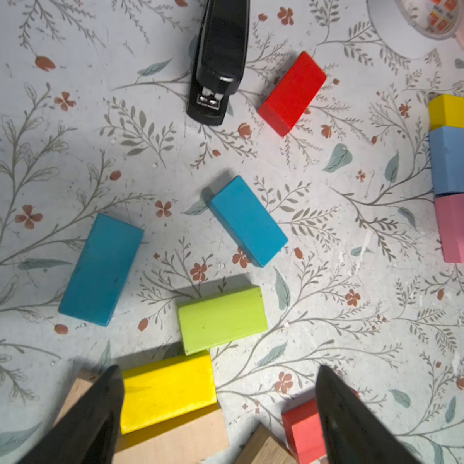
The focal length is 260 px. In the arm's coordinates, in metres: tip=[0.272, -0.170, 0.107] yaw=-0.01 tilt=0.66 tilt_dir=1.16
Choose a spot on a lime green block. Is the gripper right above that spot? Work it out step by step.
Lime green block: pixel (222, 318)
Spot straight below the gripper: (184, 330)
Error right in the picture ≈ 0.027 m
Error up in the picture ≈ 0.006 m
Picture right, in the arm's axes = (cos(yaw), sin(yaw)) = (cos(-0.01), sin(-0.01)) = (1.000, -0.010)
Picture up, in the arm's axes = (-sin(yaw), cos(yaw)) = (0.010, 1.000)
Move = error right × picture right + error up × picture up = 0.027 × (1.000, -0.010) + 0.006 × (0.010, 1.000) = (0.027, 0.006) m
New position = tip + move = (0.272, -0.170) + (0.027, 0.006) = (0.299, -0.164) m
Distance to move = √(0.027² + 0.006²) = 0.028 m
Lined up (within 0.02 m)? 0.028 ≥ 0.02, so no
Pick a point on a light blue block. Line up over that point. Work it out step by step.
Light blue block: pixel (111, 245)
Spot straight below the gripper: (184, 330)
Error right in the picture ≈ -0.046 m
Error up in the picture ≈ 0.052 m
Picture right, in the arm's axes = (cos(yaw), sin(yaw)) = (cos(-0.01), sin(-0.01)) = (1.000, -0.010)
Picture up, in the arm's axes = (-sin(yaw), cos(yaw)) = (0.010, 1.000)
Move = error right × picture right + error up × picture up = -0.046 × (1.000, -0.010) + 0.052 × (0.010, 1.000) = (-0.045, 0.052) m
New position = tip + move = (0.272, -0.170) + (-0.045, 0.052) = (0.227, -0.118) m
Distance to move = √((-0.045)² + 0.052²) = 0.069 m
Lined up before moving (within 0.02 m)? 0.069 ≥ 0.02, so no
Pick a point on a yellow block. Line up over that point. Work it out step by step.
Yellow block: pixel (171, 387)
Spot straight below the gripper: (184, 330)
Error right in the picture ≈ -0.008 m
Error up in the picture ≈ -0.032 m
Picture right, in the arm's axes = (cos(yaw), sin(yaw)) = (cos(-0.01), sin(-0.01)) = (1.000, -0.010)
Picture up, in the arm's axes = (-sin(yaw), cos(yaw)) = (0.010, 1.000)
Move = error right × picture right + error up × picture up = -0.008 × (1.000, -0.010) + (-0.032) × (0.010, 1.000) = (-0.008, -0.032) m
New position = tip + move = (0.272, -0.170) + (-0.008, -0.032) = (0.264, -0.202) m
Distance to move = √((-0.008)² + (-0.032)²) = 0.033 m
Lined up before moving (within 0.02 m)? 0.033 ≥ 0.02, so no
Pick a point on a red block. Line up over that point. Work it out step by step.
Red block: pixel (294, 92)
Spot straight below the gripper: (184, 330)
Error right in the picture ≈ 0.085 m
Error up in the picture ≈ 0.167 m
Picture right, in the arm's axes = (cos(yaw), sin(yaw)) = (cos(-0.01), sin(-0.01)) = (1.000, -0.010)
Picture up, in the arm's axes = (-sin(yaw), cos(yaw)) = (0.010, 1.000)
Move = error right × picture right + error up × picture up = 0.085 × (1.000, -0.010) + 0.167 × (0.010, 1.000) = (0.087, 0.166) m
New position = tip + move = (0.272, -0.170) + (0.087, 0.166) = (0.359, -0.004) m
Distance to move = √(0.087² + 0.166²) = 0.187 m
Lined up before moving (within 0.02 m)? 0.187 ≥ 0.02, so no
